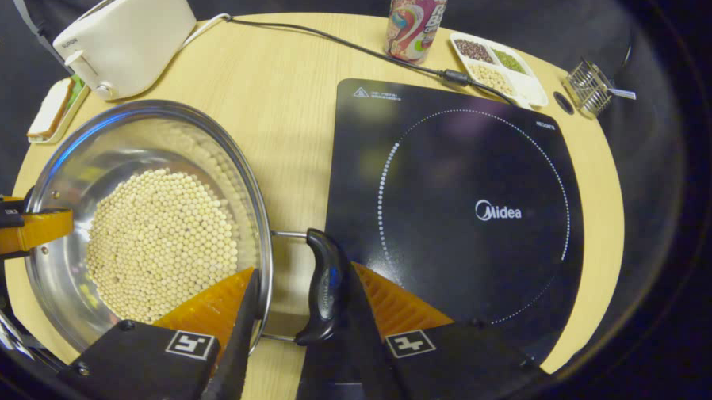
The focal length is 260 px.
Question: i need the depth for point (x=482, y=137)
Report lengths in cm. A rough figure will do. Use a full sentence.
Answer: Point (x=482, y=137) sits 21 cm from the camera.

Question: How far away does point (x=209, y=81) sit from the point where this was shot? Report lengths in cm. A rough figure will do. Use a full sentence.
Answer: In this image, the depth of point (x=209, y=81) is roughly 26 cm.

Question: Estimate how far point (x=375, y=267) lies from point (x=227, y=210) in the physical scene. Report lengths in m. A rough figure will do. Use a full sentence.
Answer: Point (x=227, y=210) and point (x=375, y=267) are 0.13 m apart.

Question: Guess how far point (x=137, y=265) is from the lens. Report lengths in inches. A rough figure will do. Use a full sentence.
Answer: Point (x=137, y=265) sits 6 in from the camera.

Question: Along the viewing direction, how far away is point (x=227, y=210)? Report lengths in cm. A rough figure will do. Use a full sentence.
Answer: Point (x=227, y=210) lies at roughly 19 cm from the camera.

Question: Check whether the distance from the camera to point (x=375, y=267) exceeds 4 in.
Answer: yep

